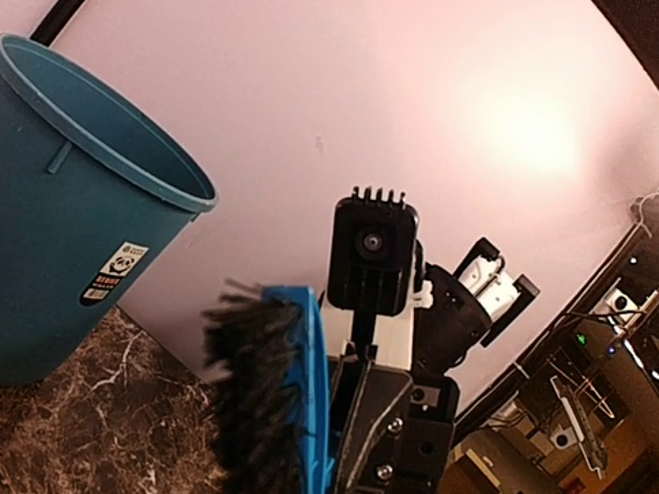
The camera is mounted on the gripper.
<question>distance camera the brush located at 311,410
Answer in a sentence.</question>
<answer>Relative to the camera, the brush located at 311,410 sits at a depth of 7.6 centimeters.</answer>
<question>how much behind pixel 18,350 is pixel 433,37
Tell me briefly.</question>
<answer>Depth-wise, pixel 433,37 exceeds pixel 18,350 by 37.3 centimeters.</answer>
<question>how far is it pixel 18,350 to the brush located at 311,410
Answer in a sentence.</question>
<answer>The 3D distance between pixel 18,350 and the brush located at 311,410 comes to 35.4 centimeters.</answer>
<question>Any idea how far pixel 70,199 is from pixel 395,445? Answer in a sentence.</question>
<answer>A string stretched from pixel 70,199 to pixel 395,445 would measure 24.4 centimeters.</answer>
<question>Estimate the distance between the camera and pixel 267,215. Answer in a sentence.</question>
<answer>From the look of it, pixel 267,215 is 72.7 centimeters from the camera.</answer>
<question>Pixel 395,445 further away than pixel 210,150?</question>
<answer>No</answer>
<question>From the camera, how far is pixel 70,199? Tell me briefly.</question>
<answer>The depth of pixel 70,199 is 26.9 centimeters.</answer>
